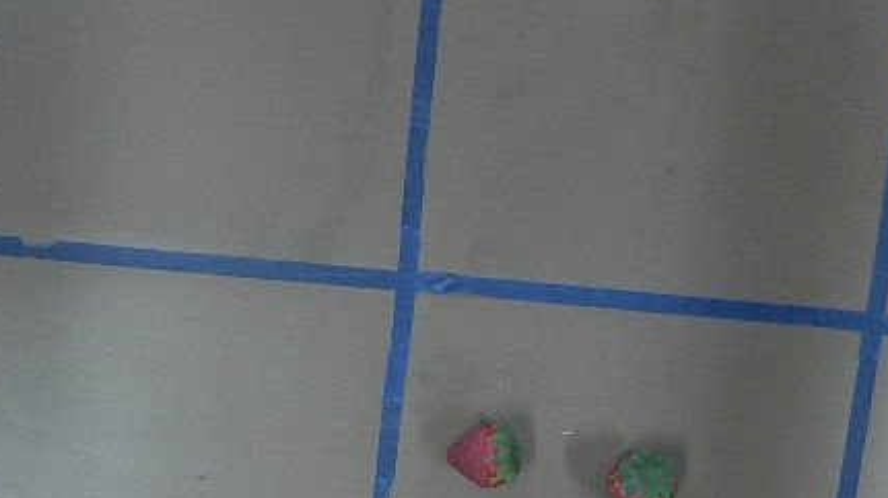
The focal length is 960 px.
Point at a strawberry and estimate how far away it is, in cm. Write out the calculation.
Position in the image: (483, 455)
Edge pixels: (466, 434), (511, 479)
Span in pixels = √((511 - 466)² + (479 - 434)²) = 64 px
Actual span ≈ 3.0 cm
Distance from the camera = focal length · actual span / span in pixels = 960 · 3.0 / 64 = 45.0 cm
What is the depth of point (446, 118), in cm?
46.3
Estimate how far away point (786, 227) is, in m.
0.471
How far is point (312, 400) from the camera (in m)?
0.478
